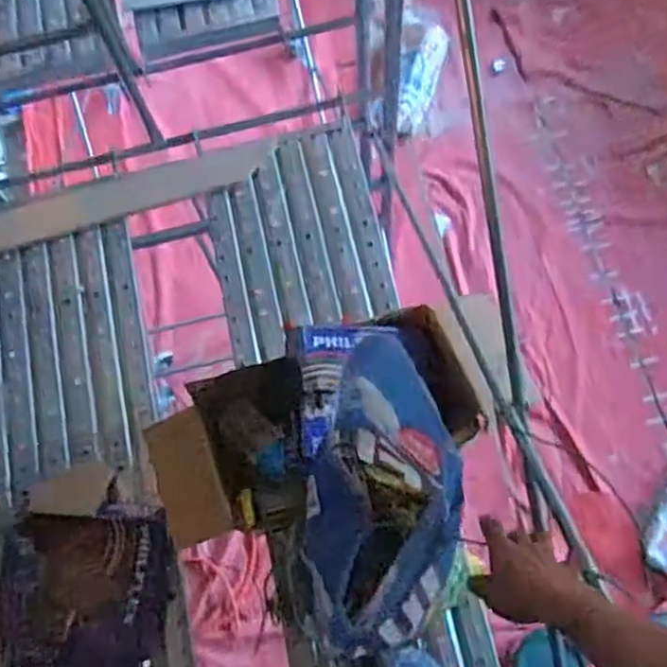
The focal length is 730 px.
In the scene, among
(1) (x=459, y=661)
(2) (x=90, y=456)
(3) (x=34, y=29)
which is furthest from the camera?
(3) (x=34, y=29)

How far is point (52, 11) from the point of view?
201.9 cm

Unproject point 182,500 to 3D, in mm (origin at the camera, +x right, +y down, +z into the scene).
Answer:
(-290, 320, 1398)

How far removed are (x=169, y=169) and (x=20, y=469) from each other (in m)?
0.794

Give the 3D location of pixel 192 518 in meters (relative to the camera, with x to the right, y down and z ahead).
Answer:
(-0.268, 0.352, 1.392)

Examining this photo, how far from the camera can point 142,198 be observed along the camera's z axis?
1818mm

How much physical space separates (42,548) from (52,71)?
129.1cm

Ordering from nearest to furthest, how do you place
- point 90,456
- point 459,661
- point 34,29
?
1. point 459,661
2. point 90,456
3. point 34,29

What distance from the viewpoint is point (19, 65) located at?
6.544ft

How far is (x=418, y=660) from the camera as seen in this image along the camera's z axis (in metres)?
1.294

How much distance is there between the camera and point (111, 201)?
182.2 centimetres

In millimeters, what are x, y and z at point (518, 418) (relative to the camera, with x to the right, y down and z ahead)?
(269, 123, 1068)

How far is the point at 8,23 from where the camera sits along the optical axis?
2.014m

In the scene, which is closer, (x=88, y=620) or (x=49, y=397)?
(x=88, y=620)

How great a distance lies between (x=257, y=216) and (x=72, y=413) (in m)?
0.614

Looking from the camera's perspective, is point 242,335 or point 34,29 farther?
point 34,29

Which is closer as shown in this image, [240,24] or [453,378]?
[453,378]

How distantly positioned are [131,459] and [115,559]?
0.201m

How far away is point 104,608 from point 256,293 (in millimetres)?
707

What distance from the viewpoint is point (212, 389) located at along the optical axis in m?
1.378

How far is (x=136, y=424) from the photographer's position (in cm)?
155.8

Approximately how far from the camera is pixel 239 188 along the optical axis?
1.731 meters

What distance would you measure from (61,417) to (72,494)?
0.616ft
